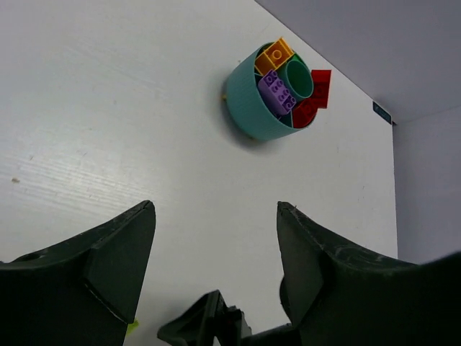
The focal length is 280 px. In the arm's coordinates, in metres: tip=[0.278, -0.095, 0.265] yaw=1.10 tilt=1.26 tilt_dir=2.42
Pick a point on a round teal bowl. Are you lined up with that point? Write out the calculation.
Round teal bowl: at (248, 111)
Spot straight below the gripper: (97, 235)
Gap right in the picture ~ 0.180 m
Gap up in the picture ~ 0.195 m
Picture right, in the arm's axes = (cos(yaw), sin(yaw)) = (cos(1.10), sin(1.10)) = (0.454, 0.891)
Picture up, in the arm's axes = (-sin(yaw), cos(yaw)) = (-0.891, 0.454)
Move = gap right * picture right + gap up * picture up = 0.180 * (0.454, 0.891) + 0.195 * (-0.891, 0.454) = (-0.092, 0.249) m
New position = tip + move = (0.278, -0.095) + (-0.092, 0.249) = (0.186, 0.154) m
Length of the move = sqrt((-0.092)**2 + 0.249**2) = 0.265 m
Lined up (within 0.02 m)? 0.265 >= 0.02, so no
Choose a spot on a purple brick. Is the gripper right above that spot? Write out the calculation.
Purple brick: at (277, 97)
Spot straight below the gripper: (97, 235)
Gap right in the picture ~ 0.190 m
Gap up in the picture ~ 0.198 m
Picture right, in the arm's axes = (cos(yaw), sin(yaw)) = (cos(1.10), sin(1.10)) = (0.454, 0.891)
Picture up, in the arm's axes = (-sin(yaw), cos(yaw)) = (-0.891, 0.454)
Move = gap right * picture right + gap up * picture up = 0.190 * (0.454, 0.891) + 0.198 * (-0.891, 0.454) = (-0.090, 0.259) m
New position = tip + move = (0.278, -0.095) + (-0.090, 0.259) = (0.188, 0.164) m
Length of the move = sqrt((-0.090)**2 + 0.259**2) = 0.274 m
Lined up (within 0.02 m)? 0.274 >= 0.02, so no
